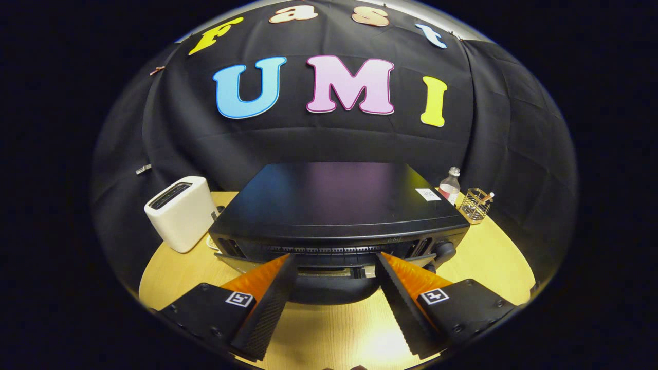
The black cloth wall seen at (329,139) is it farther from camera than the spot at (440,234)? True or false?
True.
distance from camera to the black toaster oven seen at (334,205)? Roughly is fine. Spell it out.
Twenty centimetres.
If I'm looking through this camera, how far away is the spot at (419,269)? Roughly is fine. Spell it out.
Ten centimetres.
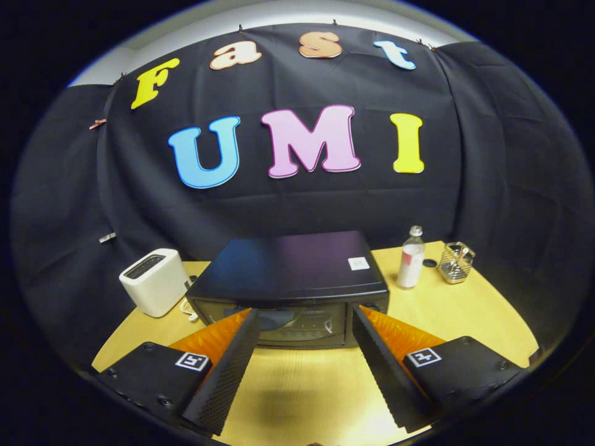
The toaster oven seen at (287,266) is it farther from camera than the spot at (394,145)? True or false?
False.
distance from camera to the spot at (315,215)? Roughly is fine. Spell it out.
Eighty-two centimetres.
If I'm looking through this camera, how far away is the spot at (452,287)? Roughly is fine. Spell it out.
Forty-three centimetres.
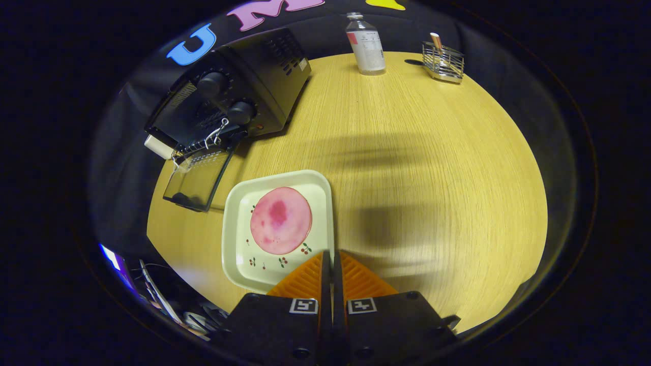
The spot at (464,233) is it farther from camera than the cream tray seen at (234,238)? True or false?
False.
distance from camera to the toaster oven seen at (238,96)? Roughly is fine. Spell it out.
Fifteen centimetres.
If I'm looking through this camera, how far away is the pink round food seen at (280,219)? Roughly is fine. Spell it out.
Eighteen centimetres.
